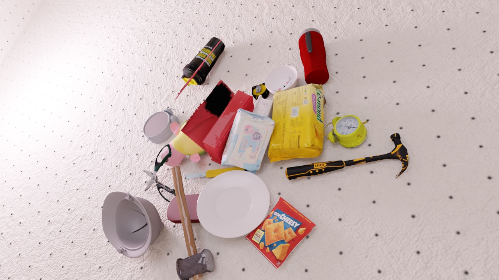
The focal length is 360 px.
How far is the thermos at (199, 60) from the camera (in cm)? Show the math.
Edges: (223, 42), (185, 82)
True size across the view: about 21.7 cm
Apparent size = sqrt((223 - 185)^2 + (82 - 42)^2) = 55 px
Depth = focal length * true size / apparent size = 360 * 21.7 / 55 = 142.0 cm
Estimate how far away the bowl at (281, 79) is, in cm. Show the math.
Edges: (264, 83), (297, 73)
True size across the view: about 11.6 cm
Apparent size = sqrt((297 - 264)^2 + (83 - 73)^2) = 34 px
Depth = focal length * true size / apparent size = 360 * 11.6 / 34 = 122.8 cm
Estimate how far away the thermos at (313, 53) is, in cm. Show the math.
Edges: (309, 28), (318, 84)
True size across the view: about 18.7 cm
Apparent size = sqrt((318 - 309)^2 + (84 - 28)^2) = 57 px
Depth = focal length * true size / apparent size = 360 * 18.7 / 57 = 118.1 cm
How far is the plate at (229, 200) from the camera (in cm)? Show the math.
Edges: (196, 204), (270, 204)
True size across the view: about 20.5 cm
Apparent size = 270 - 196 = 74 px
Depth = focal length * true size / apparent size = 360 * 20.5 / 74 = 99.7 cm
